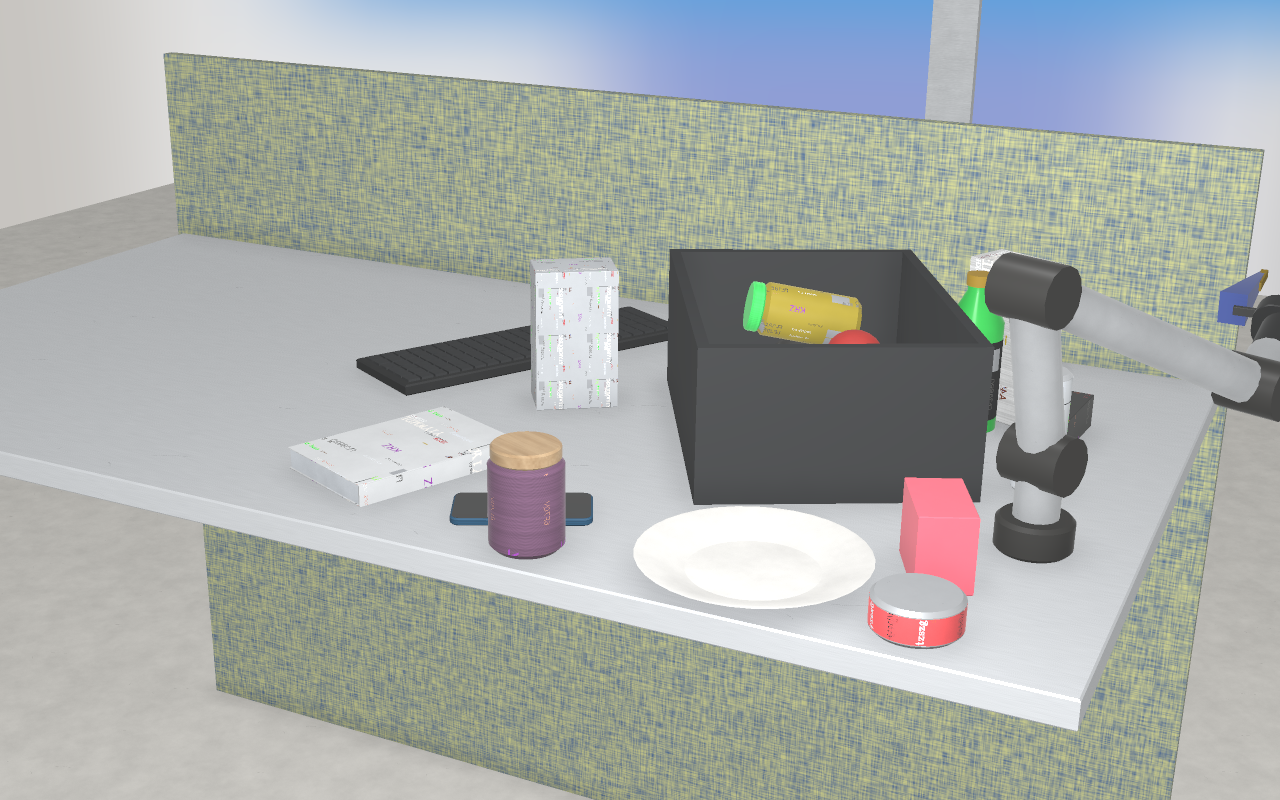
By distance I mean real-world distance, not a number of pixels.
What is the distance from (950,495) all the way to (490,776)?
58.81 inches

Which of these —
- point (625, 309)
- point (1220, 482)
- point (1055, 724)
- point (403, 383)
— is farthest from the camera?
point (1220, 482)

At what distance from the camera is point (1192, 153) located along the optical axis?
1.982 meters

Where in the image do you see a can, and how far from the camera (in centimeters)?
[917, 610], 136.7 centimeters

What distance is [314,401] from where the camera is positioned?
1945 mm

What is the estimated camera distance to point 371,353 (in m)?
2.124

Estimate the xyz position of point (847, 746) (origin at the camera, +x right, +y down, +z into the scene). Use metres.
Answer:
(0.317, 0.529, 2.456)

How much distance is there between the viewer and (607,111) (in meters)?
2.314

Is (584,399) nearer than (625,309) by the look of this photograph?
Yes

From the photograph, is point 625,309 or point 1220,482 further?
point 1220,482

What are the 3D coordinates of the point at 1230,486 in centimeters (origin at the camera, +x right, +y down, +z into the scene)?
(148.6, 21.8, 405.2)

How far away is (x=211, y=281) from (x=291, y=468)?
2.625ft

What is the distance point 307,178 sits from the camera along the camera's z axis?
2.583 metres

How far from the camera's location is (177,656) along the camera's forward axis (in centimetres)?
315.1

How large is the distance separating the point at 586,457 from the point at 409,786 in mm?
1170

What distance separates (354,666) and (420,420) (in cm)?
116.2

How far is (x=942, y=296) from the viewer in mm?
1798

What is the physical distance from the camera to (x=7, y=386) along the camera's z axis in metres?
1.980
